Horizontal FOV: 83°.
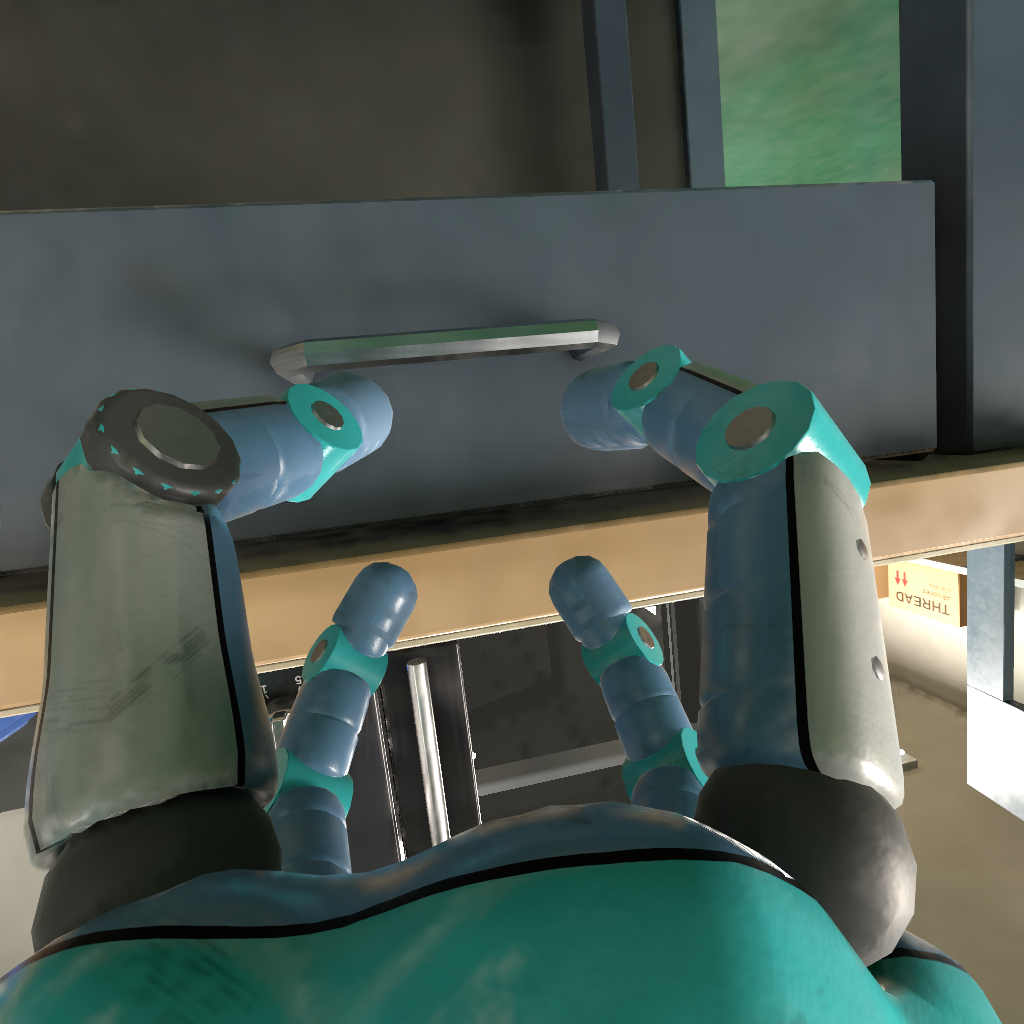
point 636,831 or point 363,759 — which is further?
point 363,759

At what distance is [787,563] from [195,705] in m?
0.053

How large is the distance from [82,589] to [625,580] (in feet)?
0.624

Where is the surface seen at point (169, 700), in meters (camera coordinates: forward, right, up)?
(0.045, -0.027, -0.015)

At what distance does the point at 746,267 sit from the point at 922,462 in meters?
0.138

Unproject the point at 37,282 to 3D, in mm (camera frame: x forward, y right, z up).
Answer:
(197, -162, 78)

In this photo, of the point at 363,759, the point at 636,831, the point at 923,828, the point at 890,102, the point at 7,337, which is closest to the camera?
the point at 636,831

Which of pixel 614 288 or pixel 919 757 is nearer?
pixel 614 288

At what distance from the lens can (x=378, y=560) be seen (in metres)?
0.202

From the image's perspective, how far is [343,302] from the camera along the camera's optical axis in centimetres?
21.7

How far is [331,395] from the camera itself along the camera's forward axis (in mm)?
94

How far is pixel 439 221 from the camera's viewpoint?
22.0 cm

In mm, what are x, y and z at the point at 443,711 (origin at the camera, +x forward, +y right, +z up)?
(394, -47, -136)

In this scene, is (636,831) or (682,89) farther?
(682,89)

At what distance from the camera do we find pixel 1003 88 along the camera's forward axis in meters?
0.274

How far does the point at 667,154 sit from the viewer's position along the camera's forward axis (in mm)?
780

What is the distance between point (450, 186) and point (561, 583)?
74.0cm

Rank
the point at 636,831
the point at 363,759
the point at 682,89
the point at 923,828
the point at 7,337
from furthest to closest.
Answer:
1. the point at 923,828
2. the point at 682,89
3. the point at 363,759
4. the point at 7,337
5. the point at 636,831

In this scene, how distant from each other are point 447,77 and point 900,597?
4137mm

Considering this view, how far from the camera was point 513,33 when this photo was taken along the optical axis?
2.378ft

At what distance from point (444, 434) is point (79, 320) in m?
0.132

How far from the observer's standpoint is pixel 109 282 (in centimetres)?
20.1

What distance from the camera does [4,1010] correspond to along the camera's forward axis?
0.105 feet
